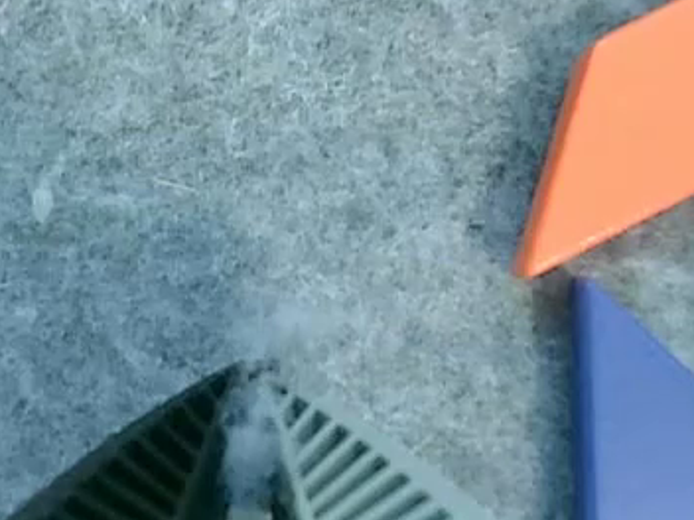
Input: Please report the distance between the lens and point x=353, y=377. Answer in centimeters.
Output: About 13.2 centimeters.
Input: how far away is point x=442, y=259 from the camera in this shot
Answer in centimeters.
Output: About 13.3 centimeters.
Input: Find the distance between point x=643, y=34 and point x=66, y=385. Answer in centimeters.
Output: About 9.6 centimeters.
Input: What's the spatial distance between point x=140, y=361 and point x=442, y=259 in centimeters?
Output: About 4.8 centimeters.
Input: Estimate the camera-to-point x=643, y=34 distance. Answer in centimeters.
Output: About 12.4 centimeters.
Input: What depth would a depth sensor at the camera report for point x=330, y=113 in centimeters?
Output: About 13.4 centimeters.
